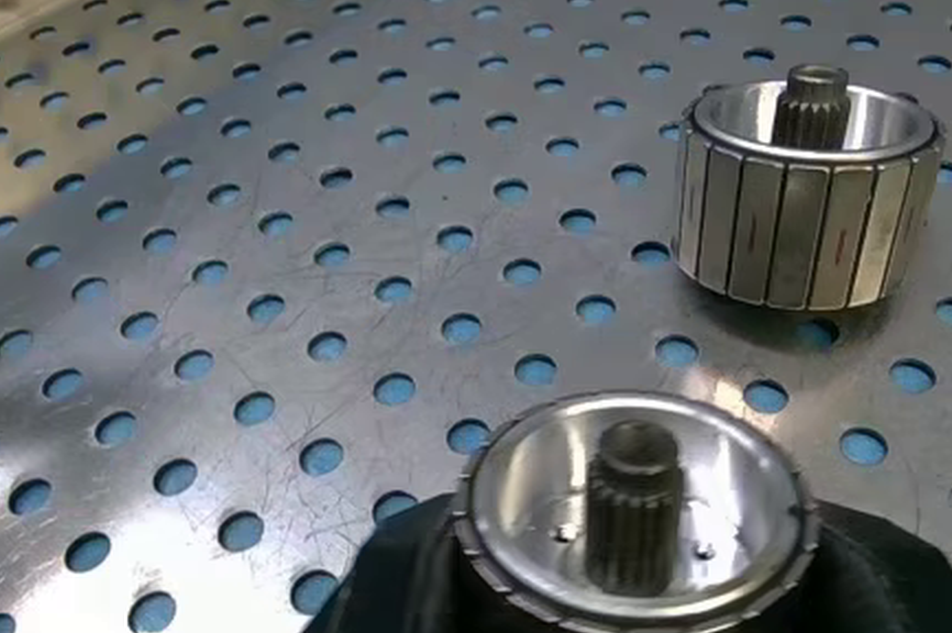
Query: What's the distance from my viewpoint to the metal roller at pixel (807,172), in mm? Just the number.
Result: 114
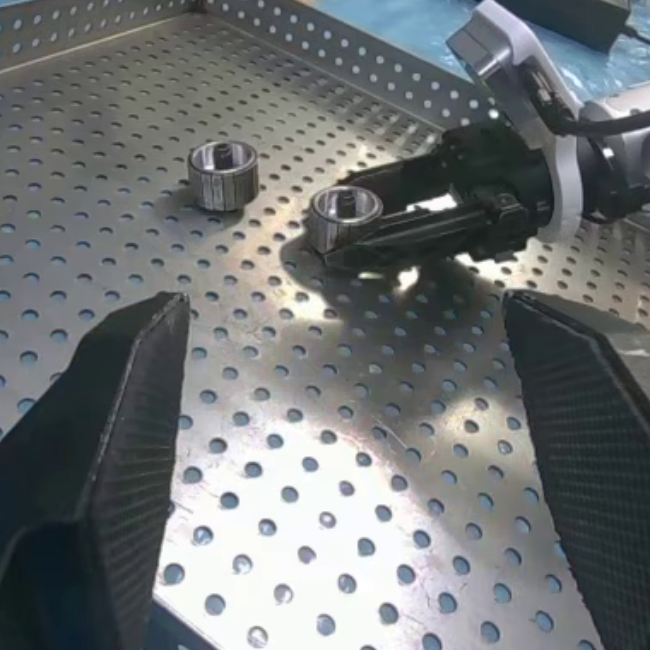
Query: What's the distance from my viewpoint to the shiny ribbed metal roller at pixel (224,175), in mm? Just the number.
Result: 312
